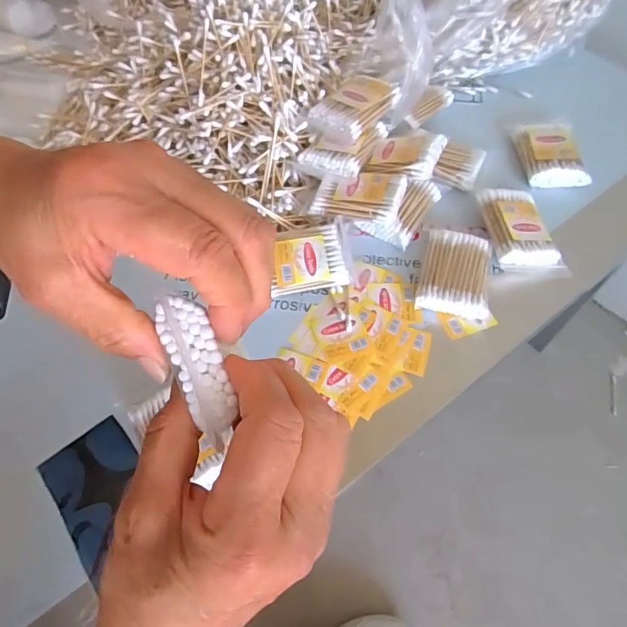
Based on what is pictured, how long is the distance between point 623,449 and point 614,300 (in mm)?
278

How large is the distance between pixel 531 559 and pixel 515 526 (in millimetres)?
48

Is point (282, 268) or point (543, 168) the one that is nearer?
point (282, 268)

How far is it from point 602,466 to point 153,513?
0.82 m

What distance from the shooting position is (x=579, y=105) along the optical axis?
1.865 ft

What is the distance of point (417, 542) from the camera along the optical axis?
71.8 cm

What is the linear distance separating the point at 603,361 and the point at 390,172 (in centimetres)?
66.5

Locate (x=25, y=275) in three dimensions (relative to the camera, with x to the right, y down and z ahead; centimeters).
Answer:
(-10.3, -1.4, 16.8)

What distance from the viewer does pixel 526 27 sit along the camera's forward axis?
487mm

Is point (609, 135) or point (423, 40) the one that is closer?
point (423, 40)

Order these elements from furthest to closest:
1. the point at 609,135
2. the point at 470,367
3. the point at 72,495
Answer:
the point at 609,135
the point at 470,367
the point at 72,495

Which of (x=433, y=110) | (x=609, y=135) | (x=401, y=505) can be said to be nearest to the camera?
(x=433, y=110)

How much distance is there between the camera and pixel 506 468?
0.76 m

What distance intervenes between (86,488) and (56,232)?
0.23m

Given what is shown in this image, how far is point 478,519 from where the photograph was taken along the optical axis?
732 millimetres

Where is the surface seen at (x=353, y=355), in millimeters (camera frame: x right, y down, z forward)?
(32, 33, 370)

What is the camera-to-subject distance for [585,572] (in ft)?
2.28

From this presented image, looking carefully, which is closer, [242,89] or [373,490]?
[242,89]

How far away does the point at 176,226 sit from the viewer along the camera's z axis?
15.9 cm

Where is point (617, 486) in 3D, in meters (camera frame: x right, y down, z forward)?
(0.483, 0.274, 0.749)

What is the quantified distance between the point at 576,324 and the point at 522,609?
0.49 meters

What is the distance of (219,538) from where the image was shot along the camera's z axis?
5.71 inches

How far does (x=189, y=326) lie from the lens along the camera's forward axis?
7.32 inches
